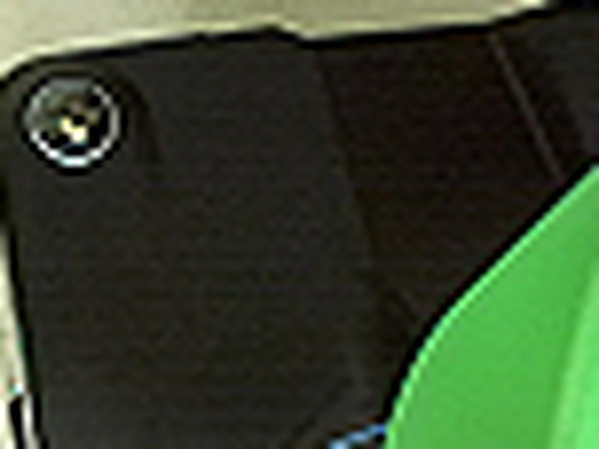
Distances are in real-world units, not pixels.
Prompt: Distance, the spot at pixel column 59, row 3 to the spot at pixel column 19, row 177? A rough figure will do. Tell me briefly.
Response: I get 399 millimeters.

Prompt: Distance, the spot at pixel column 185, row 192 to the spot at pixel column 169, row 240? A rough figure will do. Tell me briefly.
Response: I get 32 millimeters.

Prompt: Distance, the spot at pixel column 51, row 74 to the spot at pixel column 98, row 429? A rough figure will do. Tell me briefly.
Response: I get 218 millimeters.

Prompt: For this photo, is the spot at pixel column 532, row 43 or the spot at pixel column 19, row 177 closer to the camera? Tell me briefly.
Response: Should be the spot at pixel column 19, row 177.

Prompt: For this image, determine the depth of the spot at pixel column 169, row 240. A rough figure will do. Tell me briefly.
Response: It's 434 millimeters away.

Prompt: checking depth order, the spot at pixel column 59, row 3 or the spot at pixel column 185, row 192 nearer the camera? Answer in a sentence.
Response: The spot at pixel column 185, row 192 is closer to the camera.

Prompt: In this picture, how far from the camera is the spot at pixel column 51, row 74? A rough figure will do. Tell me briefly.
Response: I'd estimate 442 millimeters.

